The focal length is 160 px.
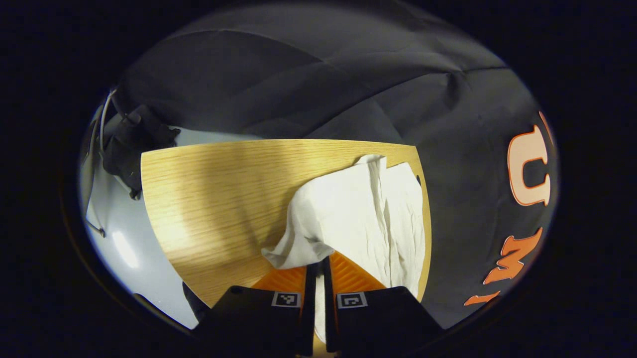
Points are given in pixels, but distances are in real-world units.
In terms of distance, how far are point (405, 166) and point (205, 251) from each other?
44.6 centimetres

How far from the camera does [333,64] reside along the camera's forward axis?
32.6cm

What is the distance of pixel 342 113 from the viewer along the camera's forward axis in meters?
0.587

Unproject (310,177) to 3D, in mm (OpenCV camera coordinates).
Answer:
(-7, -5, 165)

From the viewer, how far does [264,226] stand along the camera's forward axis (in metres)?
0.121

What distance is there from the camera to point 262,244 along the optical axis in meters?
0.115

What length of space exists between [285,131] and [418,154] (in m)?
0.667

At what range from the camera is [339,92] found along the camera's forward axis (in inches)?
18.52

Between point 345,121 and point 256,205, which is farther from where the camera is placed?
point 345,121

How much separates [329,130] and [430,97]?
475mm

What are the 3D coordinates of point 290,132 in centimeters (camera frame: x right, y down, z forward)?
(-14.1, -28.8, 77.9)

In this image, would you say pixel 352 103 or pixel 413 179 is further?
pixel 352 103

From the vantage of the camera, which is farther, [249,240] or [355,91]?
[355,91]

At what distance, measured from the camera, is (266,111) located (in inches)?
22.13

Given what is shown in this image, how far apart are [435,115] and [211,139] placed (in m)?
1.069

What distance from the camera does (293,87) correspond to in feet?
1.410

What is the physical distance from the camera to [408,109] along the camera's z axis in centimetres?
50.5

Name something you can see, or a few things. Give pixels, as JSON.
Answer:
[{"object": "trousers", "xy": [358, 214]}]
